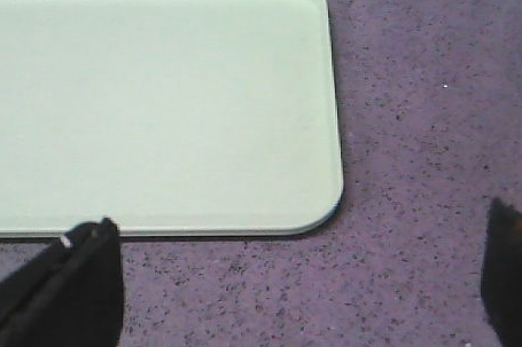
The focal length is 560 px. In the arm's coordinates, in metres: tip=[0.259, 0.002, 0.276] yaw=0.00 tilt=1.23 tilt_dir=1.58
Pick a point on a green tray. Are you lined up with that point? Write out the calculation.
Green tray: pixel (121, 105)
Going straight down, the gripper lands: below the picture
Error right in the picture ≈ -0.130 m
Error up in the picture ≈ 0.236 m
Picture right, in the arm's axes = (cos(yaw), sin(yaw)) = (cos(0.00), sin(0.00)) = (1.000, 0.000)
Picture up, in the arm's axes = (-sin(yaw), cos(yaw)) = (0.000, 1.000)
Move = error right × picture right + error up × picture up = -0.130 × (1.000, 0.000) + 0.236 × (0.000, 1.000) = (-0.130, 0.236) m
New position = tip + move = (0.259, 0.002) + (-0.130, 0.236) = (0.129, 0.238) m
Distance to move = √((-0.130)² + 0.236²) = 0.269 m
Lined up (within 0.02 m)? 0.269 ≥ 0.02, so no
